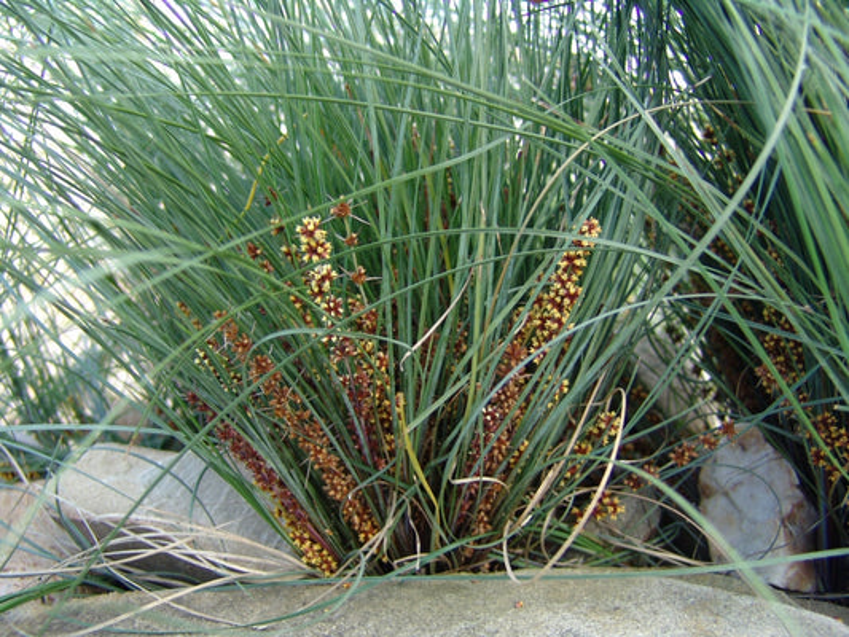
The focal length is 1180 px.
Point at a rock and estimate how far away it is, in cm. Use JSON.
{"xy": [168, 518], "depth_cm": 98.9}
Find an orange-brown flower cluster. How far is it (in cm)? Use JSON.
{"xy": [515, 384], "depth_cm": 86.8}
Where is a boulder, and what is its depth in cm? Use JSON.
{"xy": [759, 508], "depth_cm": 101.6}
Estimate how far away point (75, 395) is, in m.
1.338
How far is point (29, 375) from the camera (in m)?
1.263
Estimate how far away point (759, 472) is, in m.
1.035
